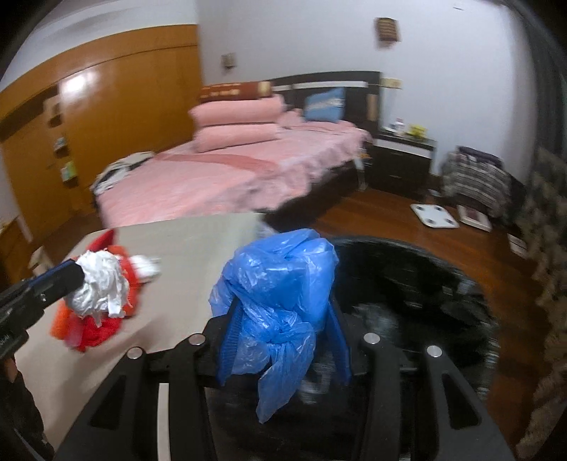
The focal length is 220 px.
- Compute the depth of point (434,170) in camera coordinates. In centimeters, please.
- About 152.7 cm.
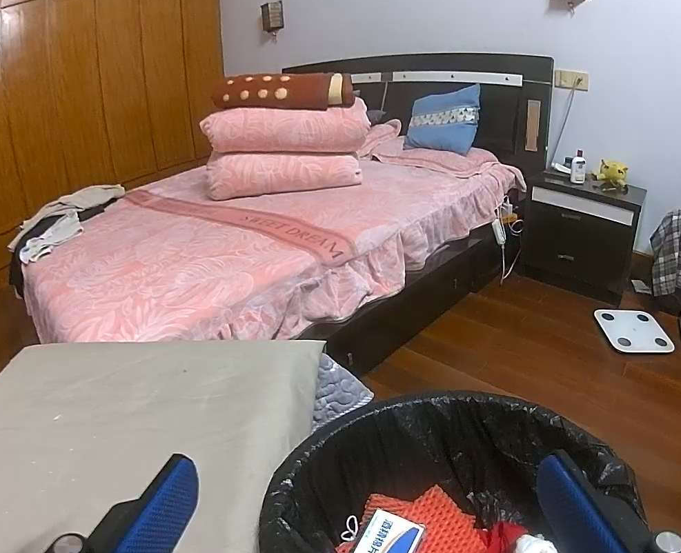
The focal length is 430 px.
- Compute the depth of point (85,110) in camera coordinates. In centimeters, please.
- About 269.0 cm.
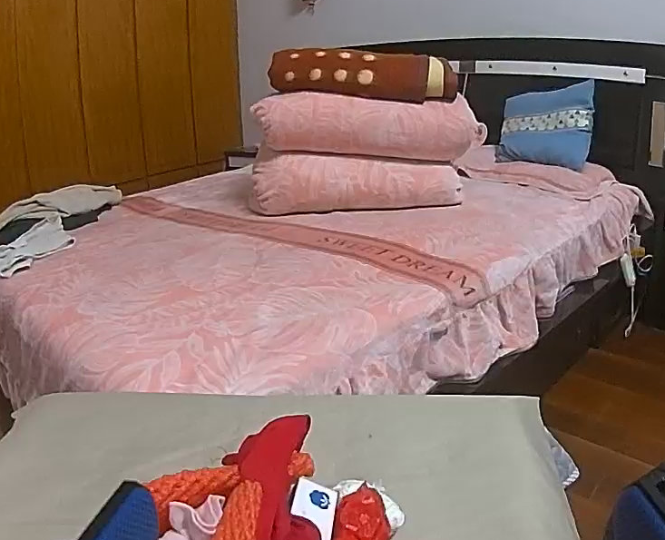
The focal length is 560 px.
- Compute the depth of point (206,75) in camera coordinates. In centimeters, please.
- About 356.7 cm.
